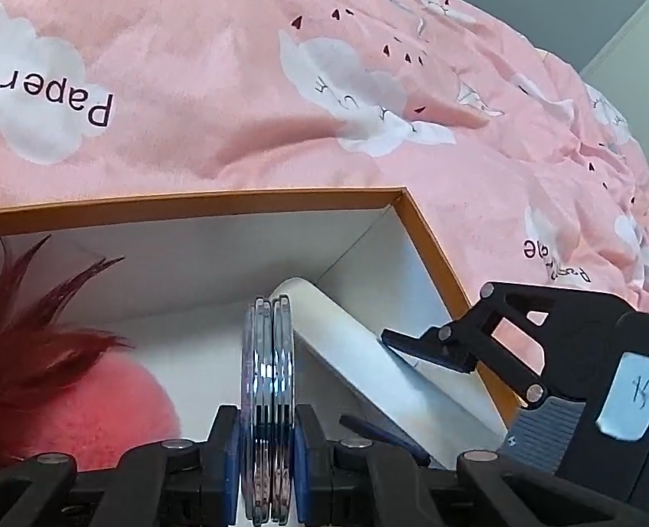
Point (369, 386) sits 28.7 centimeters from the camera.
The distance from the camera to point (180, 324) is 32.3 centimeters.
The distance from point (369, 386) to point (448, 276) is 7.2 centimeters.
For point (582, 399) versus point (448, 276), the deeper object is point (448, 276).
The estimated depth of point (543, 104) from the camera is 90.7 centimeters.
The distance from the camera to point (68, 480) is 8.2 centimeters.
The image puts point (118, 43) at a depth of 37.7 centimeters.
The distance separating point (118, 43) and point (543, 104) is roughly 75.7 centimeters.
